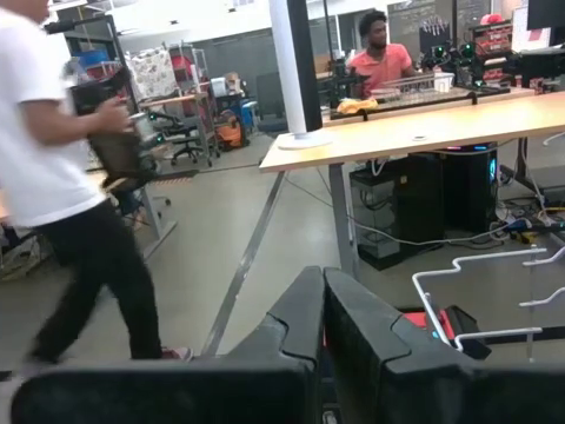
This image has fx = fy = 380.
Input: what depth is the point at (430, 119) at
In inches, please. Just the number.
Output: 73.2
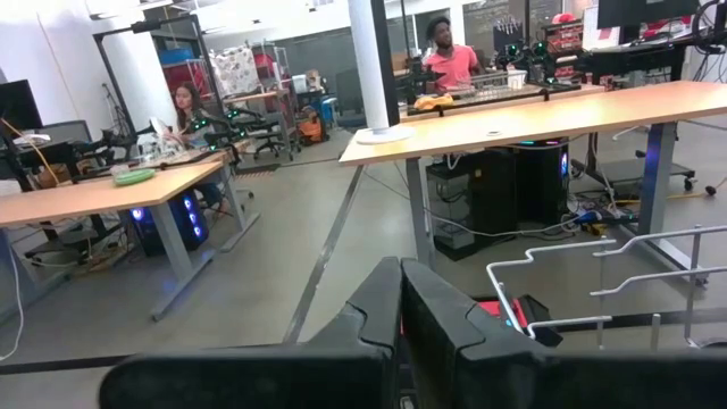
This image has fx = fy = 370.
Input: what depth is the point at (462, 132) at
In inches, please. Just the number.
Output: 66.0
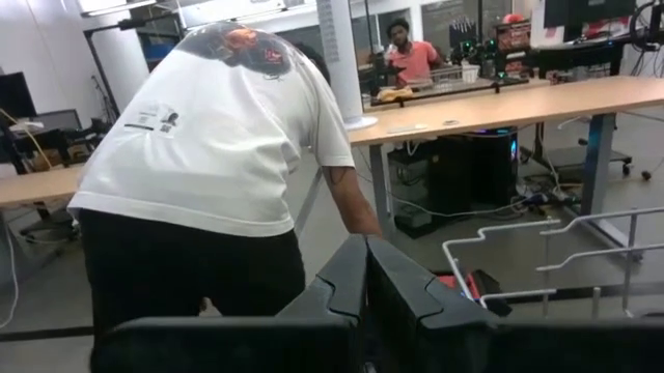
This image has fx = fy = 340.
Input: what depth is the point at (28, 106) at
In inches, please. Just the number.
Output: 108.8
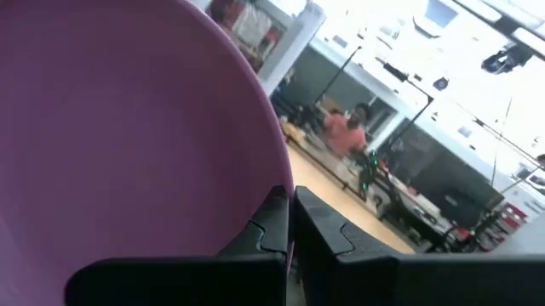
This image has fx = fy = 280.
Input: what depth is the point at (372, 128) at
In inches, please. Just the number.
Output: 109.2
